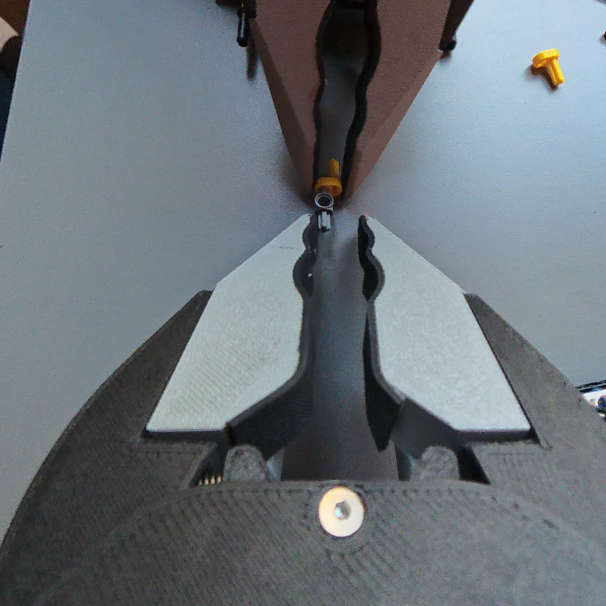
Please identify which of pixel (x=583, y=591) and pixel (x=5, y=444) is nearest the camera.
pixel (x=583, y=591)
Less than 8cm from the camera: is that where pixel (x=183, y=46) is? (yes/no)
No
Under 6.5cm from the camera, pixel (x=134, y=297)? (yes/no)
No
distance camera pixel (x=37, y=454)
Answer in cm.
15.4
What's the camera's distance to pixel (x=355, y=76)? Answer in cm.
16.4
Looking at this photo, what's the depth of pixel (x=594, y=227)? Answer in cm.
14.4
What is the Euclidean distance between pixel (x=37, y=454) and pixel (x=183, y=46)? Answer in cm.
18.4
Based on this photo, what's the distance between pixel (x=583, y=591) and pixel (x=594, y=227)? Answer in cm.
15.0
